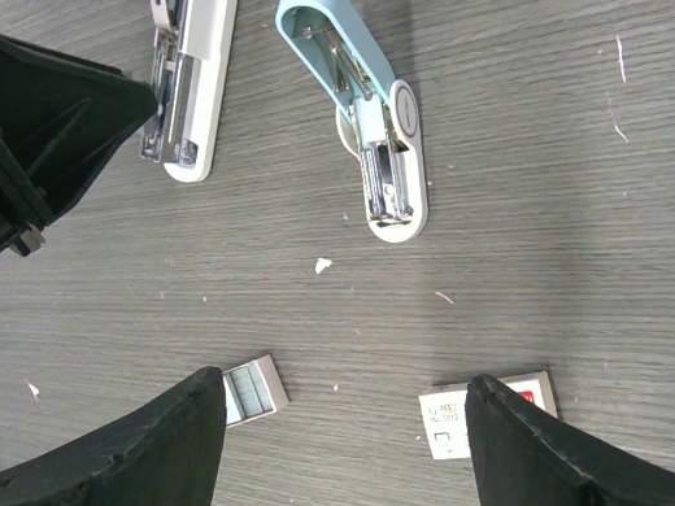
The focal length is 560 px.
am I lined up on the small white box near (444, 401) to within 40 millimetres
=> No
